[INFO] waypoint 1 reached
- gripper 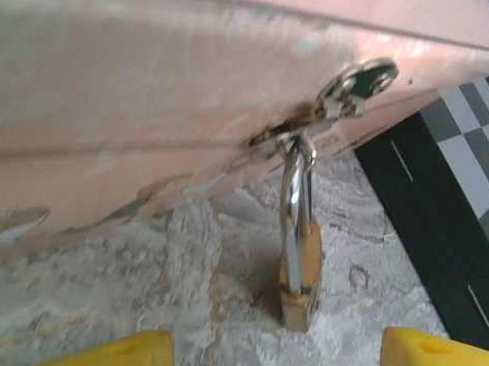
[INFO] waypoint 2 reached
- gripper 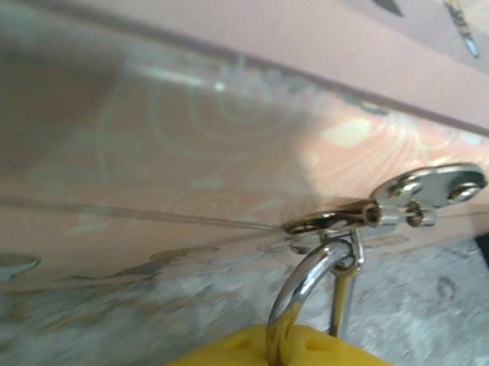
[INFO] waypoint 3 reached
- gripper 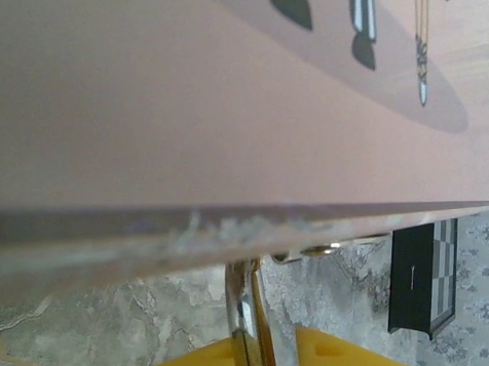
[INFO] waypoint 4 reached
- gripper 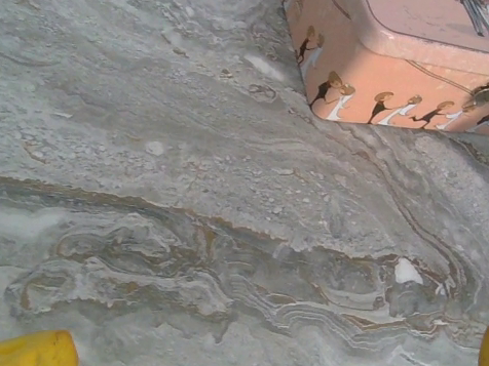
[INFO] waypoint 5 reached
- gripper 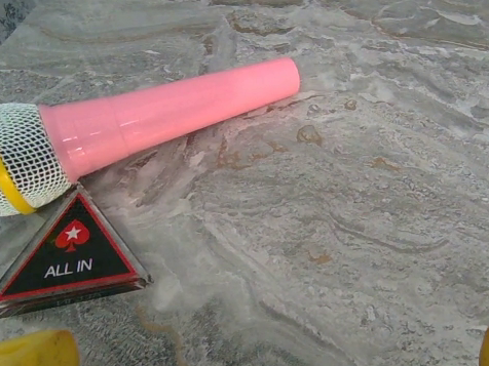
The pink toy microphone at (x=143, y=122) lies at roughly 19.9 cm from the camera.
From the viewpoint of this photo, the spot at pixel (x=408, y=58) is 25.2 cm away.
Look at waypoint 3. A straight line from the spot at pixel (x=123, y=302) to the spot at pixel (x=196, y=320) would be 3.8 cm long.
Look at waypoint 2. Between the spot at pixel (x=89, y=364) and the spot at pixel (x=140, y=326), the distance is 1.4 cm.
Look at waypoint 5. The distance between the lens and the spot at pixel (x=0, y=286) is 17.2 cm.
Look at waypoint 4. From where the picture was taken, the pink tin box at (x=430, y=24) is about 25.0 cm away.
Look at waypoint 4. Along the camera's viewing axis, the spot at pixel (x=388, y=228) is 27.1 cm out.
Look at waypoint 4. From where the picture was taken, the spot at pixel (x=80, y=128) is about 23.6 cm away.
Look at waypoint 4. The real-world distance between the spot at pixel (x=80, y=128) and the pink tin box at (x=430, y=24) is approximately 22.1 cm.
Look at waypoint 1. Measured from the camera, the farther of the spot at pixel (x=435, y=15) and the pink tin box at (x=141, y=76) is the spot at pixel (x=435, y=15).
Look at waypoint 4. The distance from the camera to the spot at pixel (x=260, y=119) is 28.2 cm.
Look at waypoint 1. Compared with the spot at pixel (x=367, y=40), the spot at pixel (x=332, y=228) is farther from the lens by 11.1 cm.
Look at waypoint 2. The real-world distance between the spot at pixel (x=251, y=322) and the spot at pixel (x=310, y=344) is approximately 4.4 cm.
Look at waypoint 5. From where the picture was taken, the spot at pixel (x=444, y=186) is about 18.6 cm away.
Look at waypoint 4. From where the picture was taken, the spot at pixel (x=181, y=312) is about 20.4 cm away.
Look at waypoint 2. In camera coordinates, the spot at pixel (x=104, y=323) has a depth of 9.8 cm.
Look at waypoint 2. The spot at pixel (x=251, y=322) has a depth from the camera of 11.9 cm.
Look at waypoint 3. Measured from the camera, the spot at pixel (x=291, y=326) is 22.5 cm away.
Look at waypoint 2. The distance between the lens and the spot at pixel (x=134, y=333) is 10.1 cm.
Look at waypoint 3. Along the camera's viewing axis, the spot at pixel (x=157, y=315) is 14.3 cm out.
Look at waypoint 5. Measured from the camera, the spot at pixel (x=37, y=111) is 18.7 cm away.
